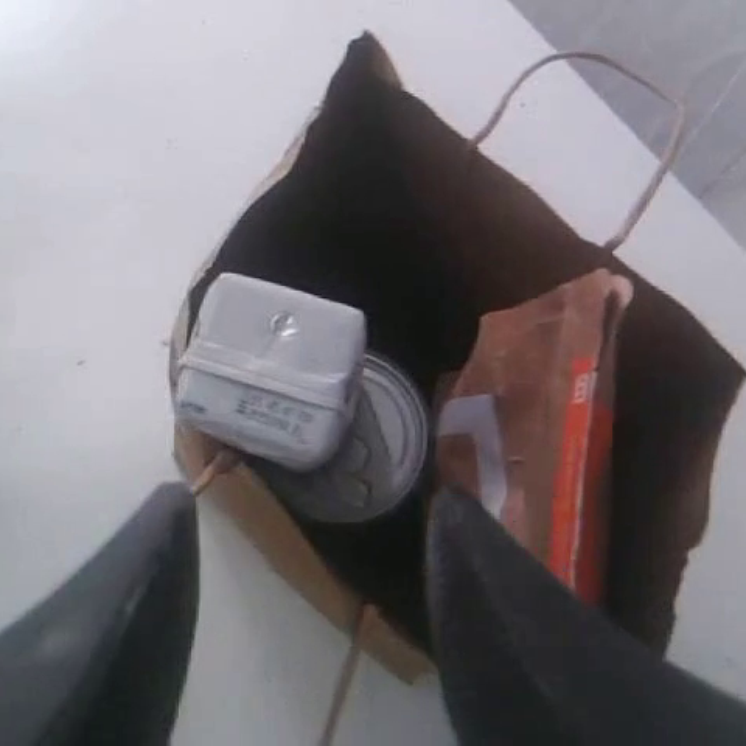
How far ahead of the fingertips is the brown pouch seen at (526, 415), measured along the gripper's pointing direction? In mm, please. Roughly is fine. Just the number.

130

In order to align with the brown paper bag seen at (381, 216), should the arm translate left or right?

right

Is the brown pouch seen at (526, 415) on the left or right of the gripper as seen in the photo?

right

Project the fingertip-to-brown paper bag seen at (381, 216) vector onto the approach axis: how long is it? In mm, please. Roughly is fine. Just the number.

282

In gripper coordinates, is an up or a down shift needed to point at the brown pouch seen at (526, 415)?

down

